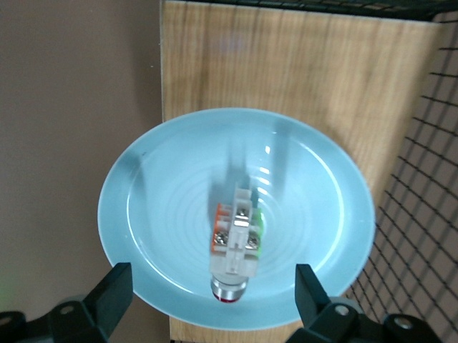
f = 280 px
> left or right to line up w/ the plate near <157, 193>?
left
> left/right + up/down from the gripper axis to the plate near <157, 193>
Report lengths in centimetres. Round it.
left by 4 centimetres, up by 5 centimetres
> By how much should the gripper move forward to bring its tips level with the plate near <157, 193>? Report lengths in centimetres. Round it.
about 3 centimetres
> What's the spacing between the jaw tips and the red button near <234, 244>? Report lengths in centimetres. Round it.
about 3 centimetres
